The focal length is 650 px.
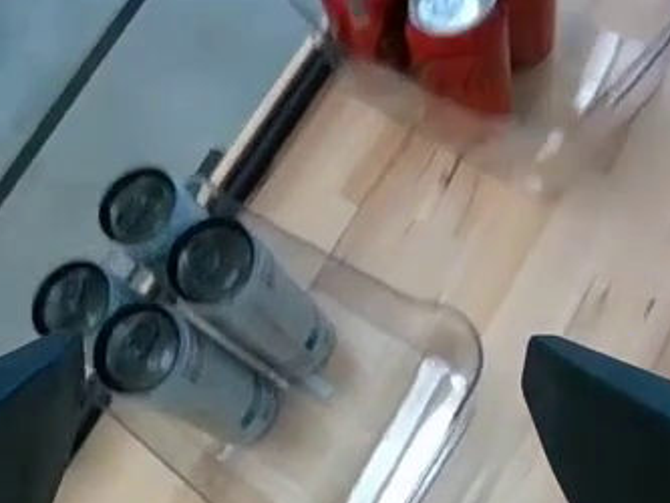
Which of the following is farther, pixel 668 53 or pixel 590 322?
pixel 668 53

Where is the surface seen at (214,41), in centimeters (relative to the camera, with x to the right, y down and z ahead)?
(-34.4, -59.3, 180.9)

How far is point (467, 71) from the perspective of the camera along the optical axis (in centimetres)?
45.3

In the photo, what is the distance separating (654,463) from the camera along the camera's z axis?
83 millimetres

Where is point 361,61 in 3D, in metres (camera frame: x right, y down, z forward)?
(0.019, -0.152, 0.528)

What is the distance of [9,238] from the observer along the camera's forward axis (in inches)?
68.45

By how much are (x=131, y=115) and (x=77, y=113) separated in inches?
7.99

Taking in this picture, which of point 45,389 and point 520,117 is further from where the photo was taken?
point 520,117

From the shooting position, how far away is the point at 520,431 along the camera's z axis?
0.437 meters

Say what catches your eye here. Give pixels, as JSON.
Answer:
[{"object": "clear bin", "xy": [405, 459]}]

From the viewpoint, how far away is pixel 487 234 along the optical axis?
19.59 inches

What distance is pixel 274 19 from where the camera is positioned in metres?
1.777

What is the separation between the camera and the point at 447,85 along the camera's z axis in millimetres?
474

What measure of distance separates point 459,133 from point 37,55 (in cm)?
191.8

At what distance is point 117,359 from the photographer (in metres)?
0.347

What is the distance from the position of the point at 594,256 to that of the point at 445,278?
10.0cm

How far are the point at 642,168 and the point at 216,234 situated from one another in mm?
311

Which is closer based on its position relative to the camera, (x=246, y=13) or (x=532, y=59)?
(x=532, y=59)
